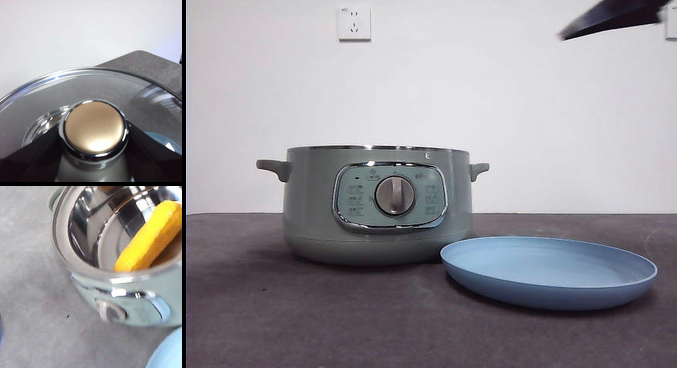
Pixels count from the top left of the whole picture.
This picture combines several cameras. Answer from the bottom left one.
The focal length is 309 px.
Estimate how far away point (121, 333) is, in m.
0.428
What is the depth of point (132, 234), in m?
0.467
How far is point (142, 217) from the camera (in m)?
0.473
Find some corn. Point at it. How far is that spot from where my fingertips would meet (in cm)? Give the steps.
Where the fingertips would meet: at (112, 321), depth ≈ 13.4 cm
Corn: at (150, 235), depth ≈ 39.1 cm
Ahead = object depth - fingertip depth = 39.1 - 13.4 = 25.7 cm
Right of the fingertips ≈ 4.7 cm
Down from the fingertips ≈ -5.9 cm
Straight-line distance = √(ahead² + right² + down²) = √(25.7² + 4.7² + (-5.9)²) = 26.8 cm
